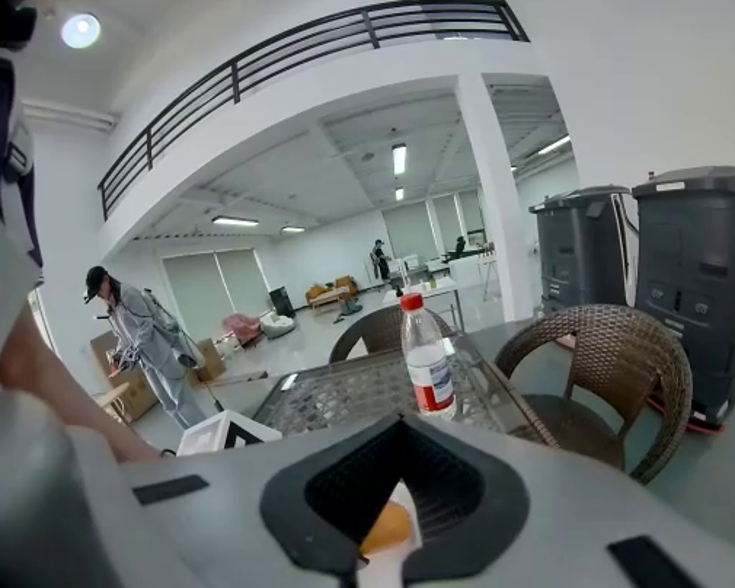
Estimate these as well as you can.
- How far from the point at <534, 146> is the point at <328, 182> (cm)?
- about 456cm
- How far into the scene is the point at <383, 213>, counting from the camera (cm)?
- about 591cm
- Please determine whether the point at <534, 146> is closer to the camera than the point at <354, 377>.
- no
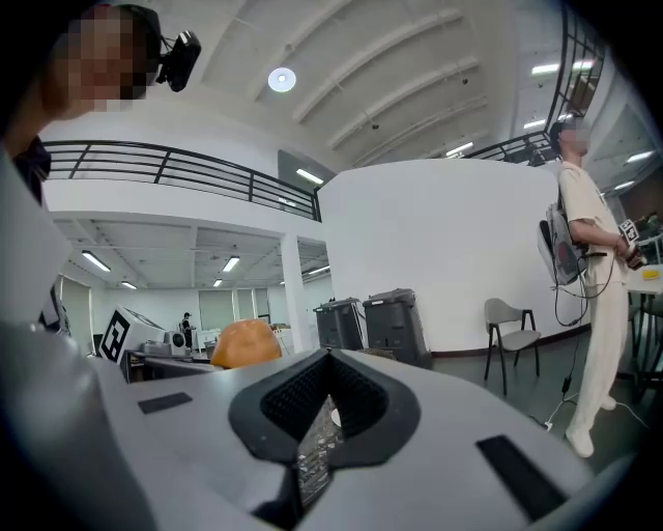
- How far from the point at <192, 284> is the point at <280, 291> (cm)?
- about 345cm
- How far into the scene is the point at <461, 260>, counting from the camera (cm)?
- about 174cm
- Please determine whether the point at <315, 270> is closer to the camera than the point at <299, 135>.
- no
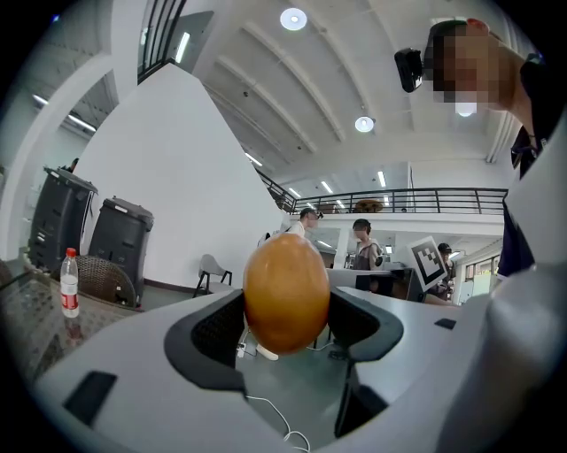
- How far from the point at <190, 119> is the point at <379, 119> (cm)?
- about 570cm
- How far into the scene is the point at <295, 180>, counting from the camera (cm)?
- about 716cm
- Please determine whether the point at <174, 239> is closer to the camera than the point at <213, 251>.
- yes
